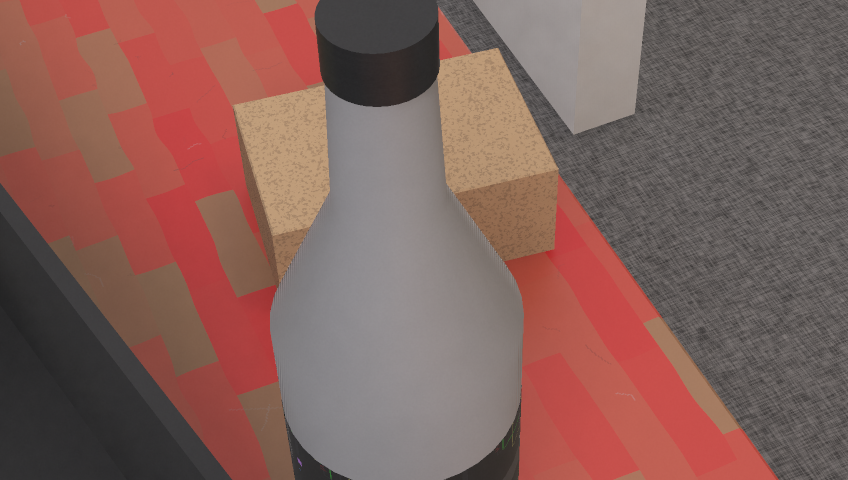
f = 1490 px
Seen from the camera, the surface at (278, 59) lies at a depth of 806 mm.
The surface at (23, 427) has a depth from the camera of 644 mm.
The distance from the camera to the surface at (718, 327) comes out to 1765 mm.
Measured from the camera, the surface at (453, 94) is 702 mm away.
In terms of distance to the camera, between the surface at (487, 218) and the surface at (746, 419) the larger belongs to the surface at (746, 419).
